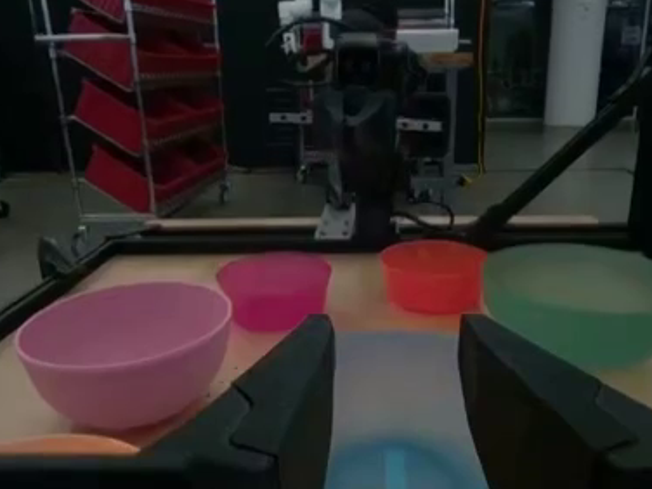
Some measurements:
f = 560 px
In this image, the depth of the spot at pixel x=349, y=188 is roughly 2.5 feet.
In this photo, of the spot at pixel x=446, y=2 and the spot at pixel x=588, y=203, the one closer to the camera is the spot at pixel x=588, y=203.
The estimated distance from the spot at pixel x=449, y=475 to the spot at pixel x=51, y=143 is 16.4 feet.
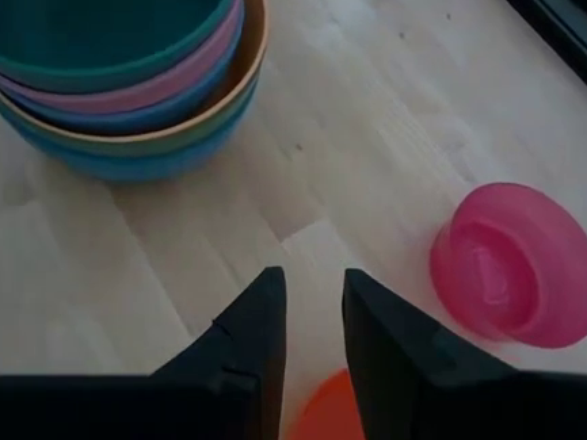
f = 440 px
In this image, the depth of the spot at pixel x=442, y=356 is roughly 0.2 feet.
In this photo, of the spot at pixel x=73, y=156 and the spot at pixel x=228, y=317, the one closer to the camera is the spot at pixel x=228, y=317.
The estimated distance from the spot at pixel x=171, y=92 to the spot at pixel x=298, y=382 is 0.6 feet.
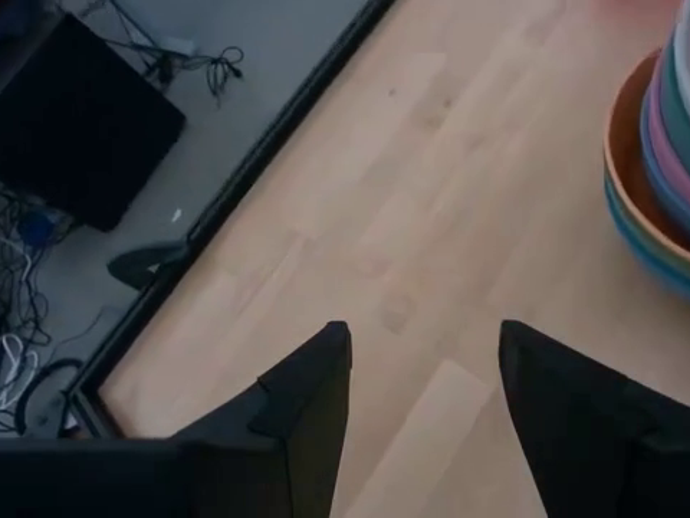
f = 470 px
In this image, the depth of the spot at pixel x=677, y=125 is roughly 0.6 feet.
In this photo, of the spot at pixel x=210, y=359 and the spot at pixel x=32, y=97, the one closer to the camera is the spot at pixel x=210, y=359.
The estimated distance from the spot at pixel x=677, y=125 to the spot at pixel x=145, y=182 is 7.1 feet.
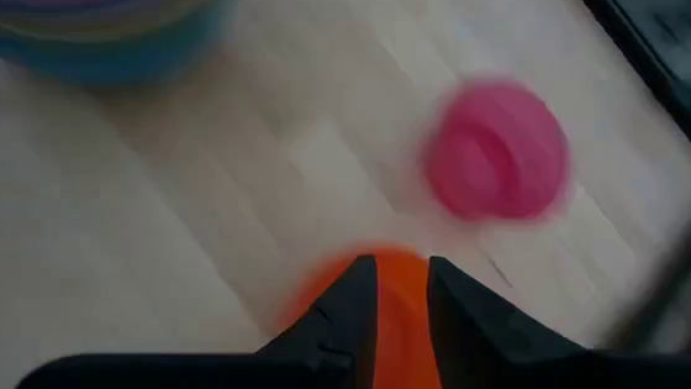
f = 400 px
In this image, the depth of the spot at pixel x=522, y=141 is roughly 1.1 feet.
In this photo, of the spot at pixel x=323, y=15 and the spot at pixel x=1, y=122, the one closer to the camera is the spot at pixel x=1, y=122.
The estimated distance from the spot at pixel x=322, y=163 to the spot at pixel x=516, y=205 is 0.5 feet.
